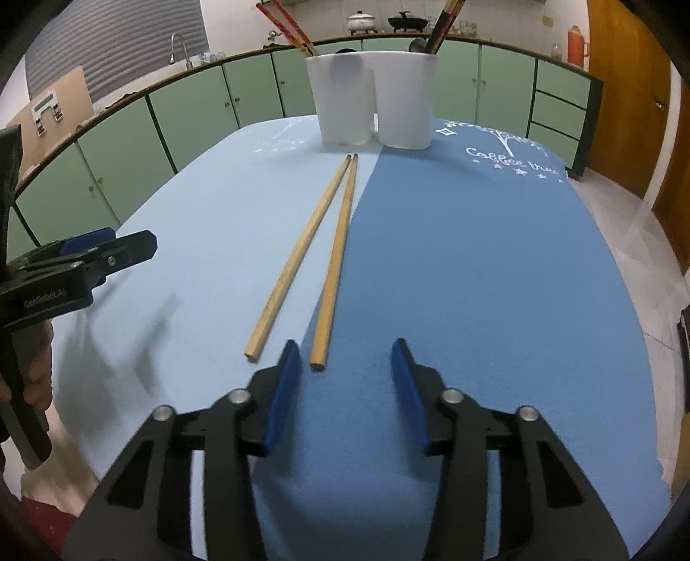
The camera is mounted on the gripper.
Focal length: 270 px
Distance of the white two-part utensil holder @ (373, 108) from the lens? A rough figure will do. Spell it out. Twenty-seven centimetres.
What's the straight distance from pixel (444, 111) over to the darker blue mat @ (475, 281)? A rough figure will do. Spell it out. One hundred eighty-eight centimetres.
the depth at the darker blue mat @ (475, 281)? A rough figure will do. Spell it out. Fifteen centimetres.
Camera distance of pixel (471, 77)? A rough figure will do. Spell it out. One hundred seventeen centimetres.
